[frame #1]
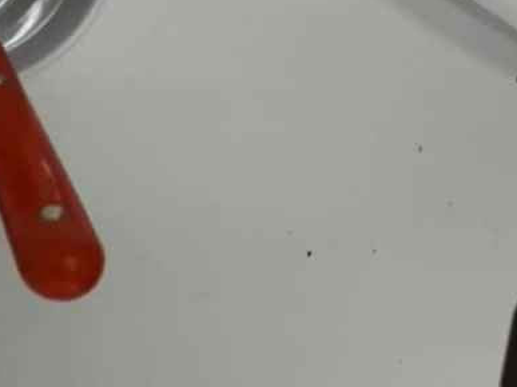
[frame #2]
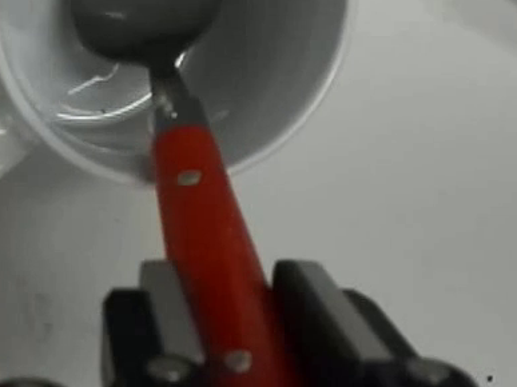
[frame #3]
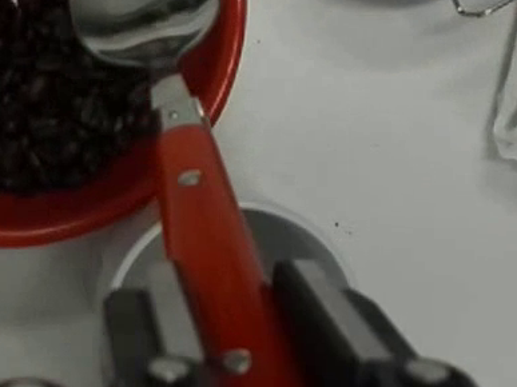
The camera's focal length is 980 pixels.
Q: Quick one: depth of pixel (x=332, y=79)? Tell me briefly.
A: Approximately 15.9 inches.
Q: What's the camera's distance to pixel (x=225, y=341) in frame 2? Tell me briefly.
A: Pixel (x=225, y=341) in frame 2 sits about 6.1 inches away.
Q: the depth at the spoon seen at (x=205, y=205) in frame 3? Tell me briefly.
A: Its depth is about 7.4 inches.
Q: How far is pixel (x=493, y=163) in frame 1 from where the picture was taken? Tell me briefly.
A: The camera is 17.3 inches from pixel (x=493, y=163) in frame 1.
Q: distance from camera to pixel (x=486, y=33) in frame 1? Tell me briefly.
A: Approximately 16.6 inches.
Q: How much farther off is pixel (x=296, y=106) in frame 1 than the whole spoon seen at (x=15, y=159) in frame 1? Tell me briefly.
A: Pixel (x=296, y=106) in frame 1 sits 7.5 inches further back.
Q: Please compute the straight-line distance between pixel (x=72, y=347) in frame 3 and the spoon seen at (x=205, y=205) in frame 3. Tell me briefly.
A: Best guess: 9.1 inches.
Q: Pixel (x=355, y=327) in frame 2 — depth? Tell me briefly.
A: I'd estimate 5.9 inches.
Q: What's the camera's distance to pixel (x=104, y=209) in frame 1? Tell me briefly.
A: Estimated at 14.7 inches.
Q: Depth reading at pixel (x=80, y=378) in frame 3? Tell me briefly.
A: I'd estimate 15.8 inches.
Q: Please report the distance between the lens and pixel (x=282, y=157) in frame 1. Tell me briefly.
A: The depth is 15.7 inches.
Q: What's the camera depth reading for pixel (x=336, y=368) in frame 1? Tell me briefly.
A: I'd estimate 17.1 inches.
